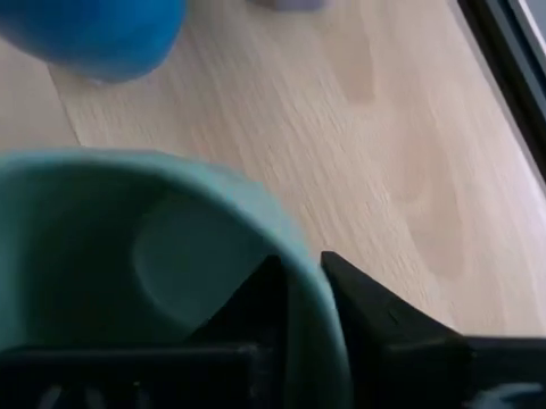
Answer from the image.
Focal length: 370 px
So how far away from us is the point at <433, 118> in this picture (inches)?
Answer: ~7.1 in
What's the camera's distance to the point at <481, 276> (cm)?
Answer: ~17.5 cm
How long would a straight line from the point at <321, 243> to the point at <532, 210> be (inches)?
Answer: ~4.2 in
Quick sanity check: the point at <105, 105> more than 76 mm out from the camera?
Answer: Yes
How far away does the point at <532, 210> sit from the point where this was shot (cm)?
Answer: ~18.0 cm
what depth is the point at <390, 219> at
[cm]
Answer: ~17.4 cm
